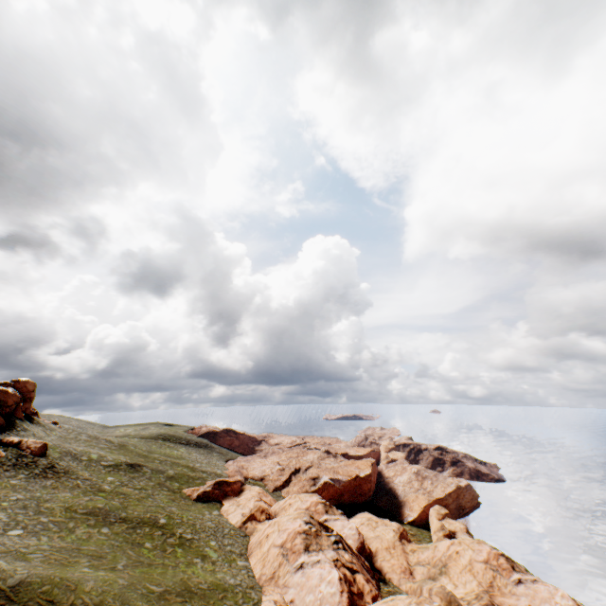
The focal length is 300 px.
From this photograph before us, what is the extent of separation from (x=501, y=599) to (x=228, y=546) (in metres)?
33.6

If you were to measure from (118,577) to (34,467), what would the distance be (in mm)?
27137

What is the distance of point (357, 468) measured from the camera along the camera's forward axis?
78062 mm

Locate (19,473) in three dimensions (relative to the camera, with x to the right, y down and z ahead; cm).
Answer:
(-3630, 2188, 3878)

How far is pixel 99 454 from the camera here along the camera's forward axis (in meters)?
53.6

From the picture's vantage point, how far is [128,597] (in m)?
21.8

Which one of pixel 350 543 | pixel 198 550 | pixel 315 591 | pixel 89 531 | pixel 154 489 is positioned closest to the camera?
pixel 315 591

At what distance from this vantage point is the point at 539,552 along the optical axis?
59.4 meters

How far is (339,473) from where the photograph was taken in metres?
75.9

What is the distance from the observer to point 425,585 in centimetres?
3722

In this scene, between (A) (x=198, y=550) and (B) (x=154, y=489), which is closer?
(A) (x=198, y=550)

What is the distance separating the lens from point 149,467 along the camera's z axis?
5675cm

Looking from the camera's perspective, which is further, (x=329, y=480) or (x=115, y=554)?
(x=329, y=480)

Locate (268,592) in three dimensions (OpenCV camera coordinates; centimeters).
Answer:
(-339, 2840, 2975)

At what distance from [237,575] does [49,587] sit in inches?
714

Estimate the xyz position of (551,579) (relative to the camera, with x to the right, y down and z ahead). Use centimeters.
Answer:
(4204, 4685, 5125)

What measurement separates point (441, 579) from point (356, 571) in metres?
18.2

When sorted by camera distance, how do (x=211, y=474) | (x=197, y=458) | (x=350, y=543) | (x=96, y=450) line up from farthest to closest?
(x=197, y=458) > (x=211, y=474) > (x=96, y=450) > (x=350, y=543)

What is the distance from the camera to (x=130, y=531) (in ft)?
111

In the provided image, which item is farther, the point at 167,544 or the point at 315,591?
the point at 167,544

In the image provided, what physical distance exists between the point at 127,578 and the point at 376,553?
35795 mm

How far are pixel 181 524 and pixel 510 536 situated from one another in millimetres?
69907

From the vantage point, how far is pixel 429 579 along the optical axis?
125ft
